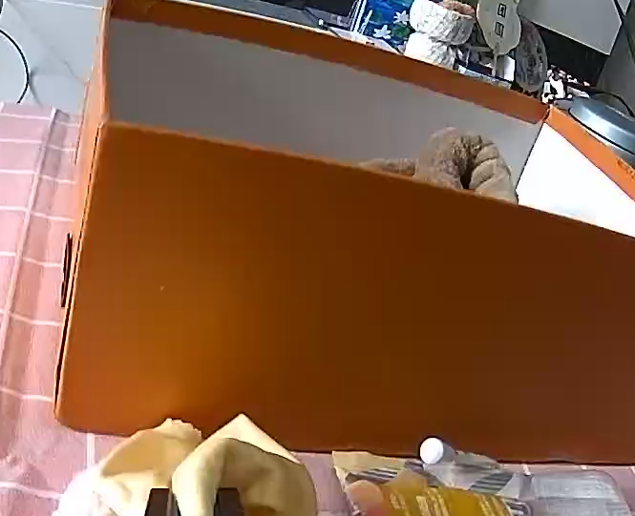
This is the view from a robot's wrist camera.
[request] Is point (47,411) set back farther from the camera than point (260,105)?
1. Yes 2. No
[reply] 2.
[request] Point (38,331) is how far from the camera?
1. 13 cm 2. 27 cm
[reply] 2.
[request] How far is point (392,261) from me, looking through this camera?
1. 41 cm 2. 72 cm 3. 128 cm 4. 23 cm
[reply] 4.
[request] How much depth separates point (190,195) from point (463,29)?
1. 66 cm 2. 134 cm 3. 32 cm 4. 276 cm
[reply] 2.
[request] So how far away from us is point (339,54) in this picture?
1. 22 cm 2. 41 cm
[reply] 2.
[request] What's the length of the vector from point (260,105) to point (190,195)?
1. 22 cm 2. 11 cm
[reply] 1.
